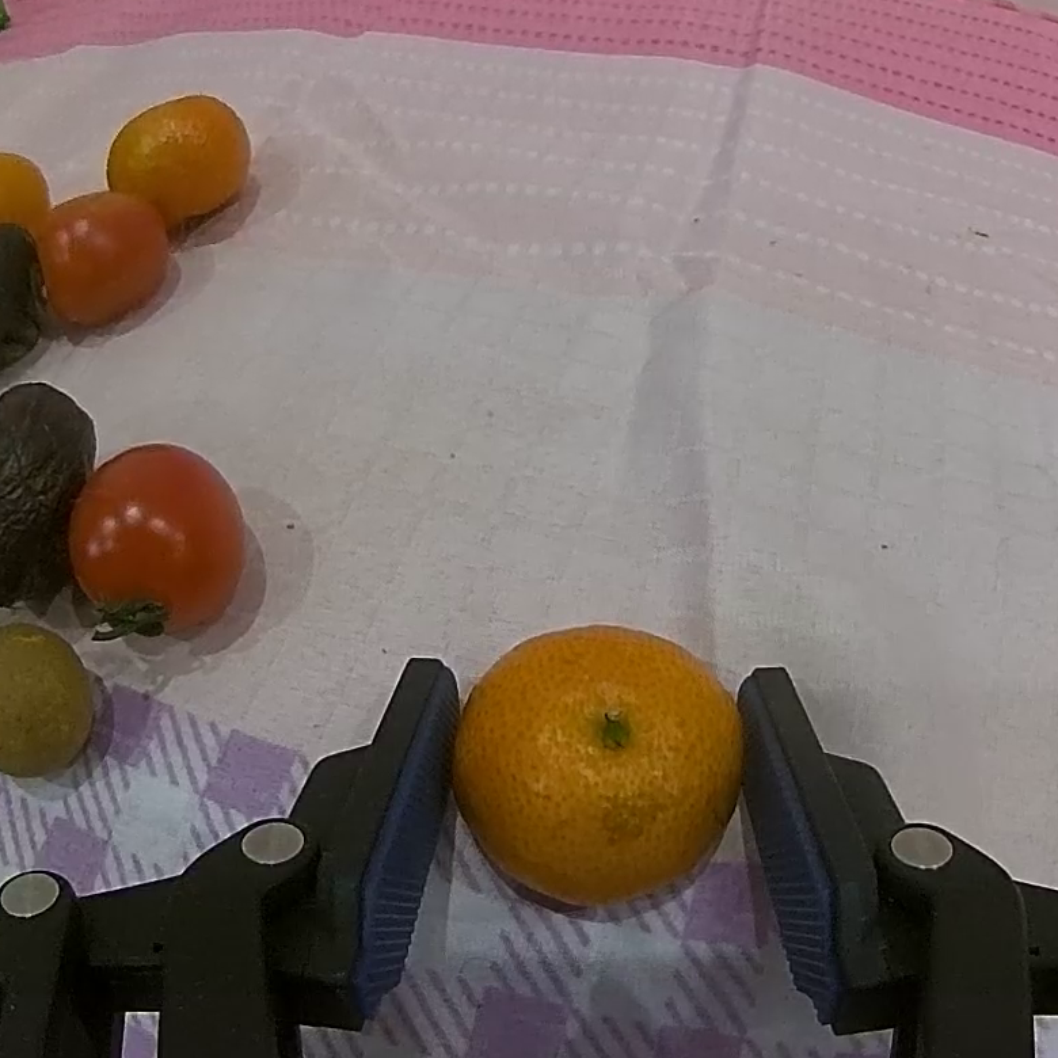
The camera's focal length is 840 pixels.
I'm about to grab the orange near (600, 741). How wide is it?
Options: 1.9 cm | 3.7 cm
3.7 cm
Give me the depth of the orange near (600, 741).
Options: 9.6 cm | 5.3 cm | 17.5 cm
9.6 cm
